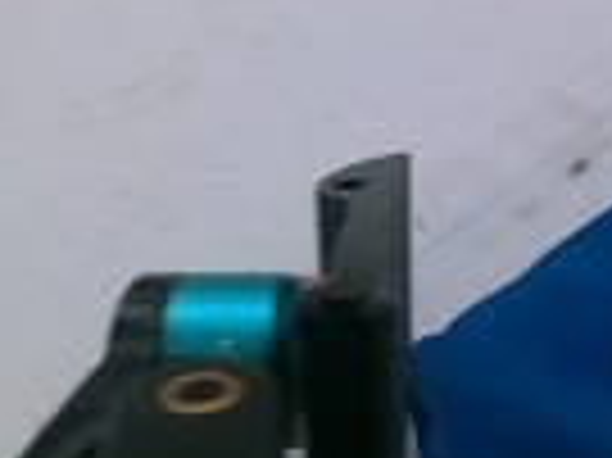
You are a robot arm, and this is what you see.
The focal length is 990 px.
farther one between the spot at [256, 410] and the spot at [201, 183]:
spot at [201, 183]
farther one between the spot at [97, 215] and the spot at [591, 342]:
spot at [97, 215]
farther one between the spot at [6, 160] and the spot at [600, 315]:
spot at [6, 160]
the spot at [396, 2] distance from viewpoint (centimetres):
19.2
